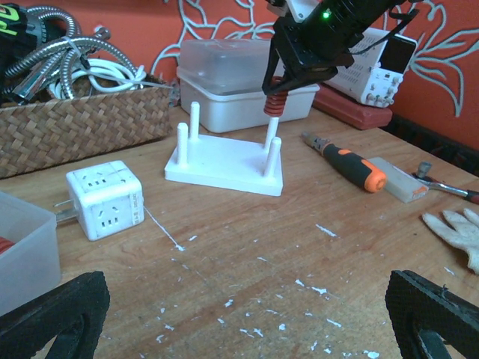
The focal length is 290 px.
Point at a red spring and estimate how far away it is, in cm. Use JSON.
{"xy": [275, 104], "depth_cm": 42.1}
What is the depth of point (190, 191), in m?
0.381
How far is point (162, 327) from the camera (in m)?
0.231
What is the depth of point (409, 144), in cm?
61.0
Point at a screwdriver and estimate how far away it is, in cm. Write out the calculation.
Position in the image: (356, 168)
Edge pixels: (337, 170), (349, 150)
Apparent size = sqrt((349 - 337)^2 + (170 - 150)^2) = 23 px
Real size ≈ 3.6 cm
Distance = focal length * real size / apparent size = 290 * 3.6 / 23 = 45.4 cm
